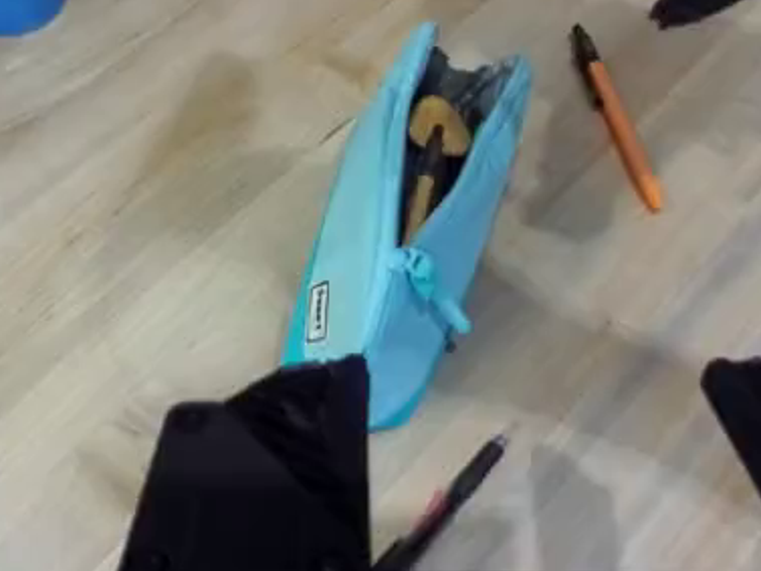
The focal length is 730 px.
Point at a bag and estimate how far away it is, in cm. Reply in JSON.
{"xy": [388, 271], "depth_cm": 34.3}
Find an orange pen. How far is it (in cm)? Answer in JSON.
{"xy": [594, 73], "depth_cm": 49.7}
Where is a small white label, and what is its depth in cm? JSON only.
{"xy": [317, 315], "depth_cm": 38.7}
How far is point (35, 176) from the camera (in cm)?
45.5
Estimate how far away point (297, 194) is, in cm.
46.2
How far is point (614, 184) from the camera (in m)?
0.479
